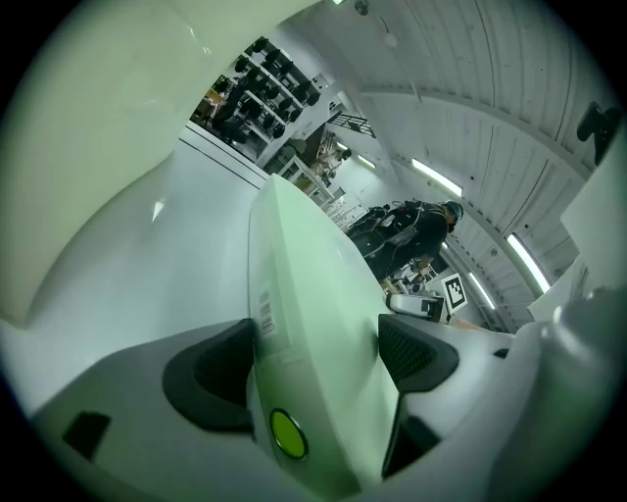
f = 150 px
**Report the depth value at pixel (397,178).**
4.49 m

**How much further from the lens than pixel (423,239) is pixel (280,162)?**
1.95 m

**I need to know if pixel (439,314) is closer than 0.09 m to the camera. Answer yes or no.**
No

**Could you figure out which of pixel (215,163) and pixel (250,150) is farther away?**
Pixel (250,150)

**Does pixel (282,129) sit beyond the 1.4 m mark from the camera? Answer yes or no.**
Yes

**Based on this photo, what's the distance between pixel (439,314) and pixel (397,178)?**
5.63 m

